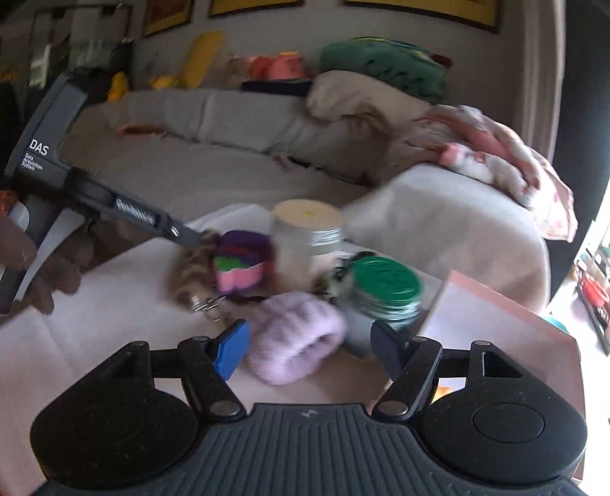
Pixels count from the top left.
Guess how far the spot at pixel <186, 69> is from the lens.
roughly 131.0 centimeters
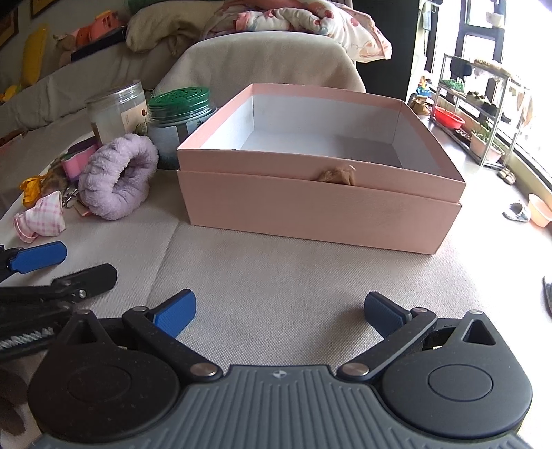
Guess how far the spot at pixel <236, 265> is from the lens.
roughly 17.1 centimeters
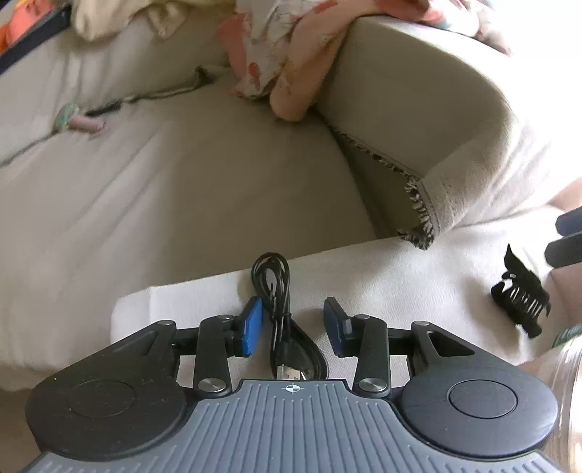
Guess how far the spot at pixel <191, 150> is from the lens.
roughly 36.7 centimeters
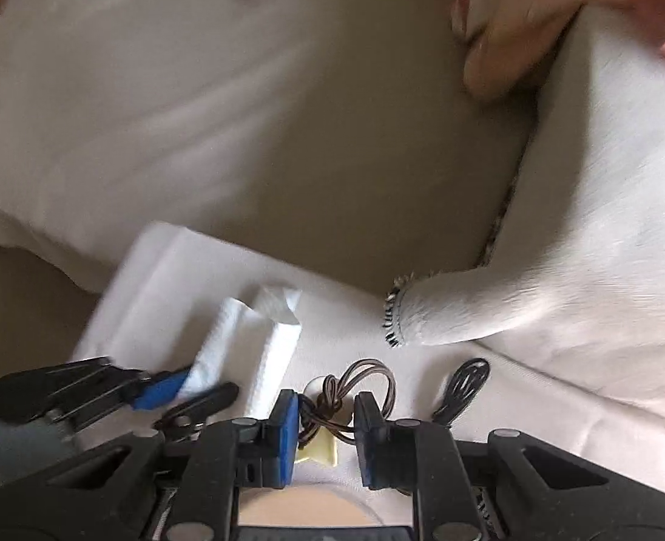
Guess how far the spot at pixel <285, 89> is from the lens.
roughly 47.8 centimeters
